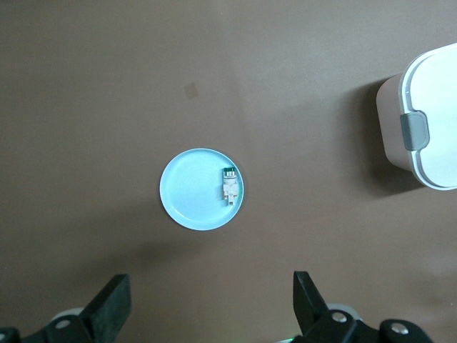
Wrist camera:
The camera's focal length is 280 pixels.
**Teleop here, how wide is the round blue plate at (193, 191) so I can set the jaws (millimetres)? Format: JSON**
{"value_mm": 187}

**Say which is nearer to the lens: the grey clip at (415, 131) or the round blue plate at (193, 191). Format: JSON**
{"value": "grey clip"}

**Given the white box at (428, 121) and the brown desk at (106, 85), return the one farther from the camera. Format: JSON**
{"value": "brown desk"}

